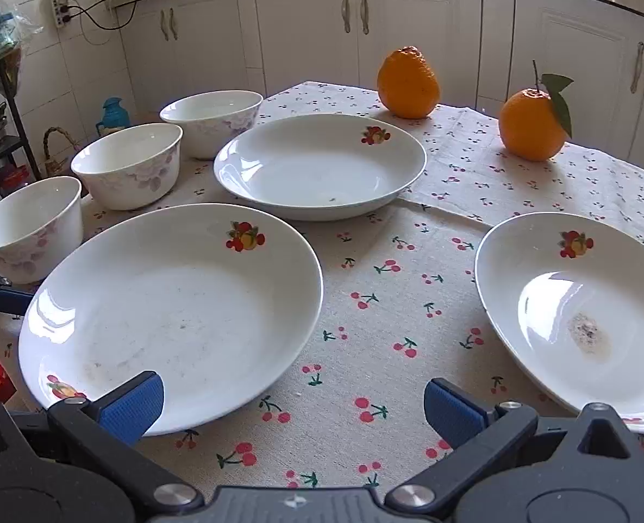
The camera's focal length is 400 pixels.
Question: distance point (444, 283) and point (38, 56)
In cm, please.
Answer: approximately 187.5cm

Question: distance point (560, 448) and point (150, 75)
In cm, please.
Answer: approximately 201.9cm

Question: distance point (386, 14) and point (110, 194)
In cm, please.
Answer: approximately 102.8cm

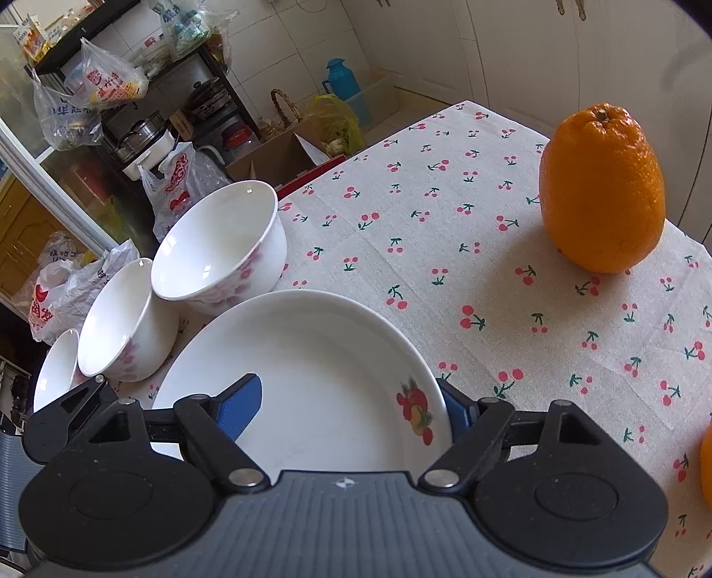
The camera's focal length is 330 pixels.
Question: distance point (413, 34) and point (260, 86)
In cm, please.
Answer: approximately 78.5cm

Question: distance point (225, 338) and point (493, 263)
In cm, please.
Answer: approximately 16.3cm

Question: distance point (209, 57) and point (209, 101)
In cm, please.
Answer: approximately 24.4cm

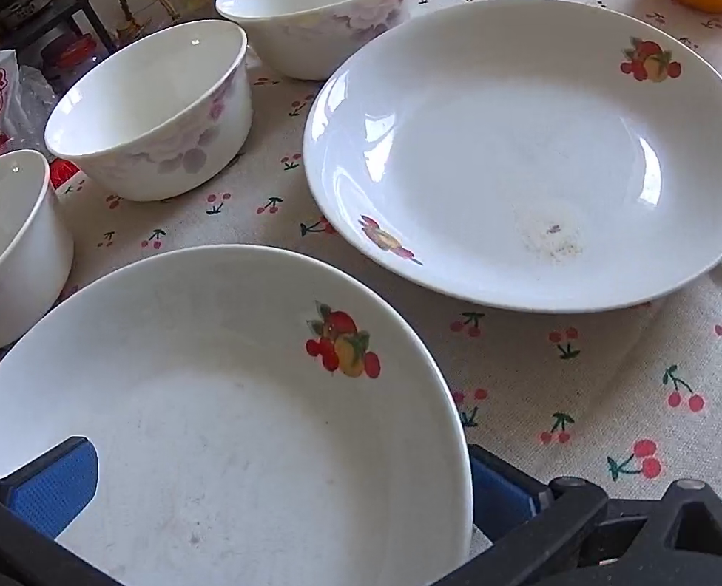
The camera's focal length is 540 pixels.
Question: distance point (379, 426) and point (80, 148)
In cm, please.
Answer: approximately 20.4cm

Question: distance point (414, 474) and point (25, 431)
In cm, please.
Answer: approximately 13.6cm

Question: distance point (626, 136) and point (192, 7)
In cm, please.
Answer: approximately 125.6cm

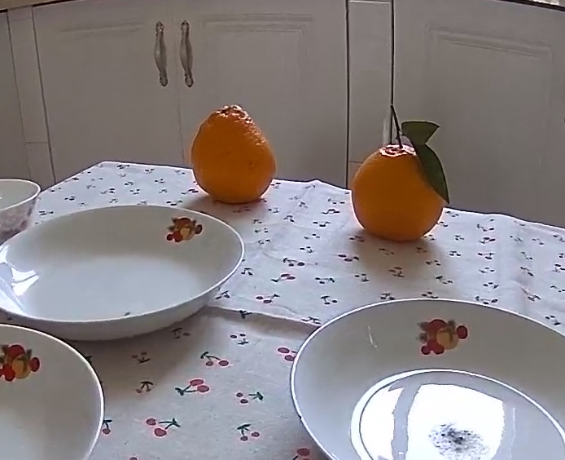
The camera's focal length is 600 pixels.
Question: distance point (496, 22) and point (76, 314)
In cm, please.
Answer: approximately 96.9cm

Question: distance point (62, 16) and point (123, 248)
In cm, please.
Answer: approximately 107.0cm

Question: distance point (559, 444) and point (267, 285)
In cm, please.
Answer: approximately 23.6cm

